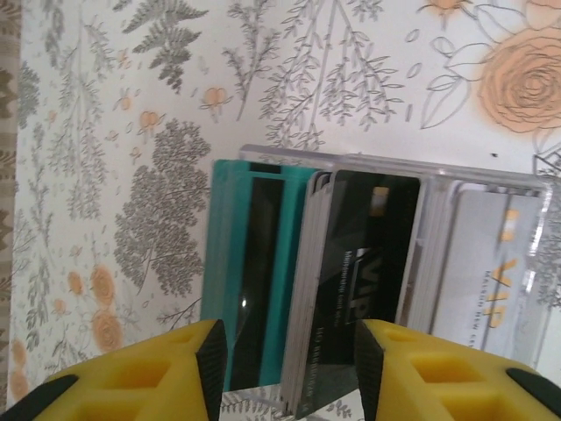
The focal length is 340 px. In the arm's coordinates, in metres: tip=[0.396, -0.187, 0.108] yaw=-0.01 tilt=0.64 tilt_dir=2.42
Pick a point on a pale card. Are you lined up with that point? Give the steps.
Pale card: at (491, 264)
Spot straight below the gripper: (325, 308)
Error right in the image ≈ 0.049 m
Error up in the image ≈ 0.013 m
Image right, in the arm's axes = (cos(yaw), sin(yaw)) = (cos(-0.01), sin(-0.01)) = (1.000, -0.010)
Image up, in the arm's axes = (-sin(yaw), cos(yaw)) = (0.010, 1.000)
Move = error right × image right + error up × image up = 0.049 × (1.000, -0.010) + 0.013 × (0.010, 1.000) = (0.049, 0.013) m
New position = tip + move = (0.396, -0.187) + (0.049, 0.013) = (0.445, -0.174) m
Distance to move = √(0.049² + 0.013²) = 0.051 m
Lined up (within 0.02 m)? 0.051 ≥ 0.02, so no
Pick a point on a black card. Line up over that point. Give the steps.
Black card: at (368, 254)
Spot straight below the gripper: (325, 308)
Error right in the image ≈ 0.011 m
Error up in the image ≈ 0.016 m
Image right, in the arm's axes = (cos(yaw), sin(yaw)) = (cos(-0.01), sin(-0.01)) = (1.000, -0.010)
Image up, in the arm's axes = (-sin(yaw), cos(yaw)) = (0.010, 1.000)
Move = error right × image right + error up × image up = 0.011 × (1.000, -0.010) + 0.016 × (0.010, 1.000) = (0.011, 0.016) m
New position = tip + move = (0.396, -0.187) + (0.011, 0.016) = (0.407, -0.171) m
Distance to move = √(0.011² + 0.016²) = 0.019 m
Lined up before moving (within 0.02 m)? 0.019 < 0.02, so yes
